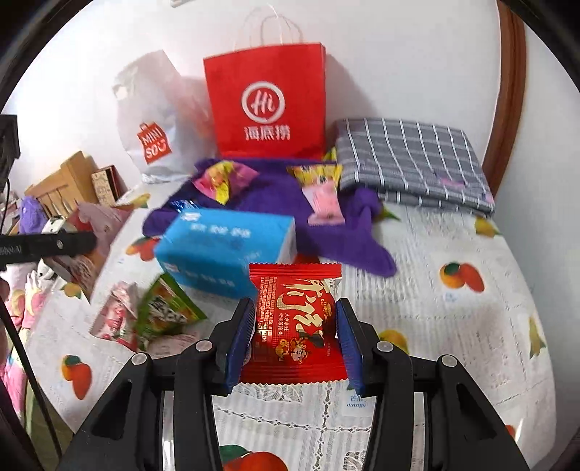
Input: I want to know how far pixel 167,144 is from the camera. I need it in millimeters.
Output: 399 millimeters
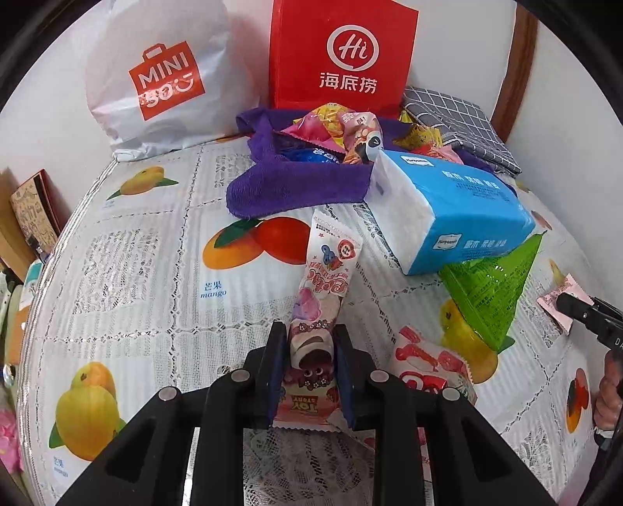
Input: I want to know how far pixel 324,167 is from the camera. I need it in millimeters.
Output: 181 millimeters
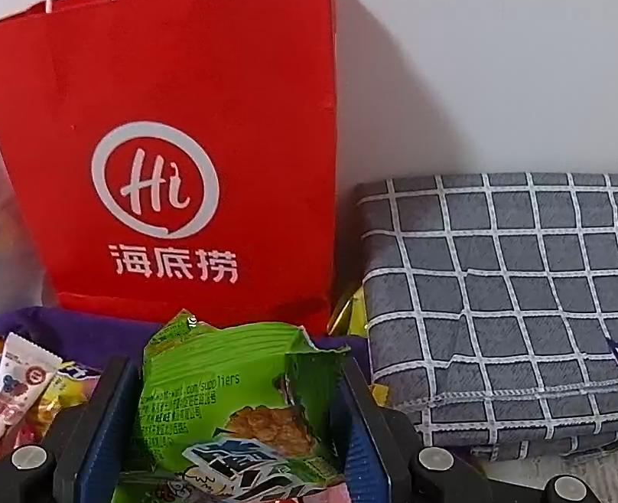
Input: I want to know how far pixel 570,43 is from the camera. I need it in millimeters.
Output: 323 millimeters
